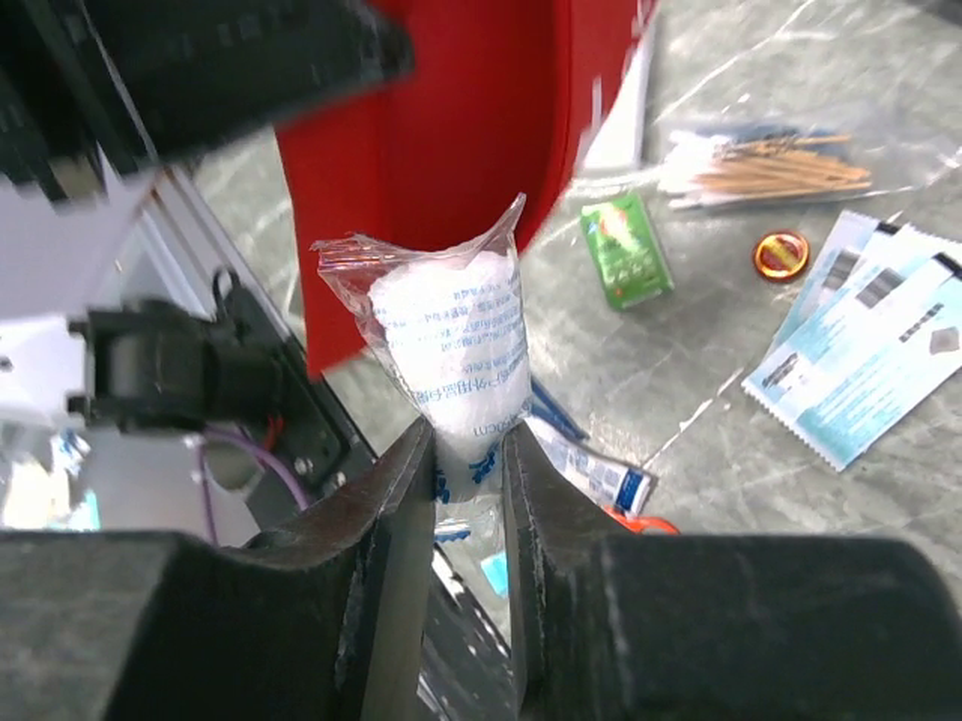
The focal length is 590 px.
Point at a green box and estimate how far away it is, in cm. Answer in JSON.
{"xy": [623, 244], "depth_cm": 32.8}
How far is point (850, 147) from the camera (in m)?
0.289
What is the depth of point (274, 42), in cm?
14.7
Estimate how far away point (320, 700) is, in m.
0.062
